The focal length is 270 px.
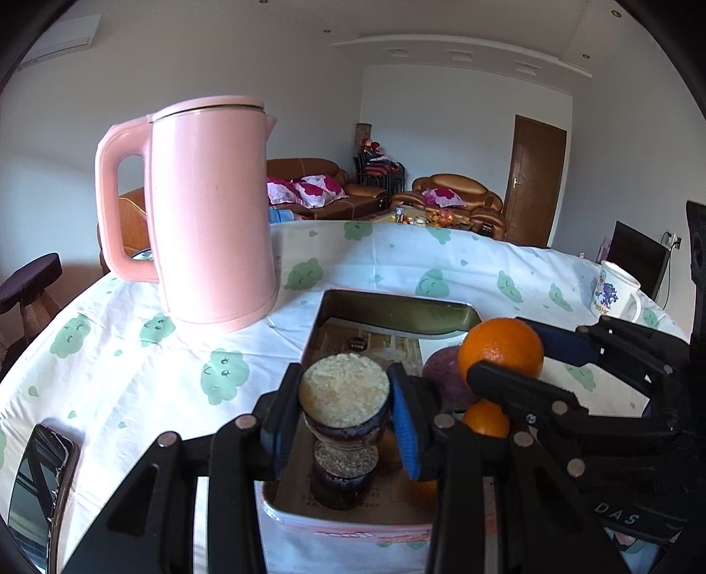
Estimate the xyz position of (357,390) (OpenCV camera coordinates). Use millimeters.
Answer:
(4, 34, 101)

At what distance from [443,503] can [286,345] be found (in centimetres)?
21.6

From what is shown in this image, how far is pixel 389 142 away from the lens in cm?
386.3

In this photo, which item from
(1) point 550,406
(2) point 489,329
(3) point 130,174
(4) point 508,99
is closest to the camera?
(1) point 550,406

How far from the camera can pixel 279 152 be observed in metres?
2.77

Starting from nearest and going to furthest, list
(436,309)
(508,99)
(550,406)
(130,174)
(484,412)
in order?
(550,406)
(484,412)
(436,309)
(130,174)
(508,99)

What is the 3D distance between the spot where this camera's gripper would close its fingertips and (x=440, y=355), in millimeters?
88

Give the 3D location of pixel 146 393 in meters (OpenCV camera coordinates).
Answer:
(-0.168, 0.077, 0.173)

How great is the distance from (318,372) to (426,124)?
14.999 ft

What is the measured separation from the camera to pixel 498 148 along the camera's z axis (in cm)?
311.0

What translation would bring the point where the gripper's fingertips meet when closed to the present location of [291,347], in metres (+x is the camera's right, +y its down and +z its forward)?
(-0.050, 0.008, 0.116)

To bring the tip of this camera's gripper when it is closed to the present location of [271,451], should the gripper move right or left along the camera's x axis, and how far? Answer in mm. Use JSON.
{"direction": "left", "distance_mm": 22}

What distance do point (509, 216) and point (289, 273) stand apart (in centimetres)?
428.3

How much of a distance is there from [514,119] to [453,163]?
4.302 feet

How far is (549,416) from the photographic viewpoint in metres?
0.07

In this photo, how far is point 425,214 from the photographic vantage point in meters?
2.08

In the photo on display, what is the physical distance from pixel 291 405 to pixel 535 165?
15.018ft

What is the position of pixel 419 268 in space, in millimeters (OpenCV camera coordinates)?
(106, -48, 376)

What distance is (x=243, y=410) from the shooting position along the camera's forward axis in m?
0.18

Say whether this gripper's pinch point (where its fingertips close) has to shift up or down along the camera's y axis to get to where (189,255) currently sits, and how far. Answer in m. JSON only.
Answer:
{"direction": "up", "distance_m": 0.077}

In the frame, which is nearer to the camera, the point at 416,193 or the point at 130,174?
the point at 130,174

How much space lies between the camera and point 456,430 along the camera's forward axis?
71 mm

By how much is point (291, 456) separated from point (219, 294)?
165 mm

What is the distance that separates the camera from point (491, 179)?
3.38 meters

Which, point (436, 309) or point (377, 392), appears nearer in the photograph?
point (377, 392)

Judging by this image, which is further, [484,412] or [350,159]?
[350,159]

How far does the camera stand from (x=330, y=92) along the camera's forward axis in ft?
10.03
